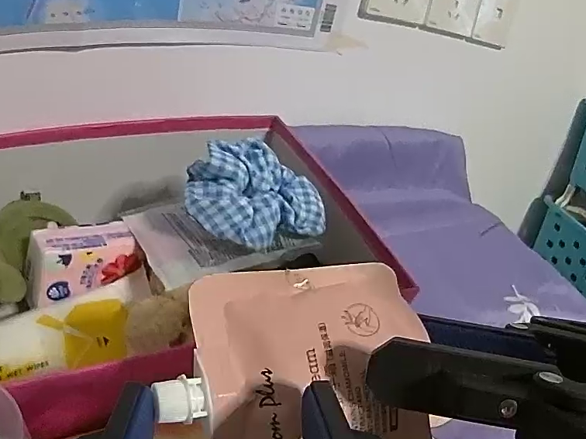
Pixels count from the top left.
Input: Suppose both were swapped for identical balls at the same spots. Which ball would appear tinier, the tissue pack or the pouch? Format: JSON
Output: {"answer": "the tissue pack"}
Input: If the image were rotated 90 degrees clockwise, would the tissue pack be below or above the blue gingham scrunchie? Format: JSON
Output: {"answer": "above"}
Input: If the camera's view of one object were obstructed by the other after lining them up, which would be doing the obstructing, the tissue pack or the white screw cap @ <180, 399>? Format: JSON
Output: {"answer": "the white screw cap"}
Input: Seen from behind a backlit sign showing this photo, does the tissue pack appear to the right or left of the pouch? Format: JSON
Output: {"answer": "right"}
Input: Calling sorted(objects, key=lambda o: o.y) on pixel coordinates with y pointing down, which is last, the tissue pack or the white screw cap @ <180, 399>? Format: JSON
Output: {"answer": "the white screw cap"}
Input: Should someone behind the camera, looking the same way, grab the white screw cap @ <180, 399> with their left or right hand to avoid reaching across their body? Format: JSON
Output: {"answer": "left"}
